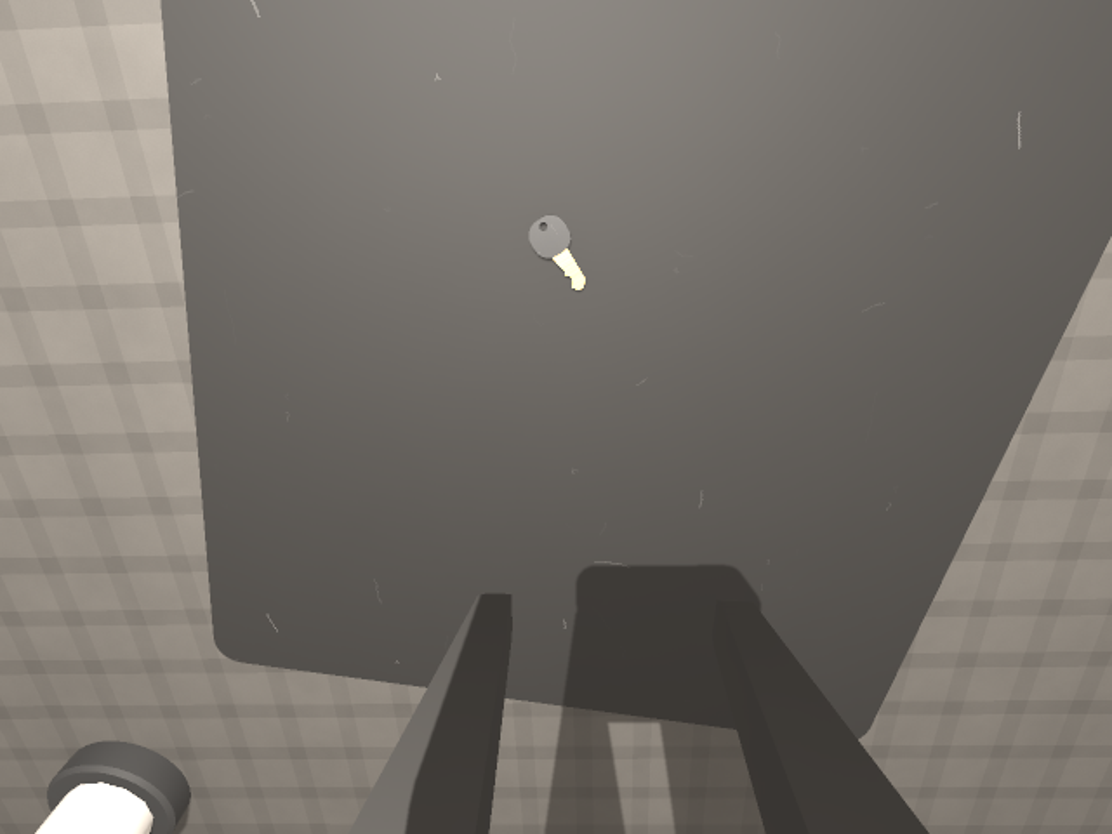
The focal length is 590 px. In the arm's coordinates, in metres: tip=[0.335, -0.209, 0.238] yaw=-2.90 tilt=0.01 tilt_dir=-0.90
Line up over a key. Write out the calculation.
Key: pixel (556, 247)
Spot straight below the gripper: (587, 337)
Gap right in the image ≈ -0.016 m
Gap up in the image ≈ 0.045 m
Image right, in the arm's axes = (cos(yaw), sin(yaw)) = (cos(-2.90), sin(-2.90)) = (-0.971, -0.239)
Image up, in the arm's axes = (-sin(yaw), cos(yaw)) = (0.239, -0.971)
Move = gap right · image right + gap up · image up = -0.016 · (-0.971, -0.239) + 0.045 · (0.239, -0.971) = (0.026, -0.040) m
New position = tip + move = (0.335, -0.209) + (0.026, -0.040) = (0.361, -0.249) m
Length of the move = √(0.026² + (-0.040)²) = 0.048 m
Lined up to begin with (within 0.02 m)? 0.048 ≥ 0.02, so no
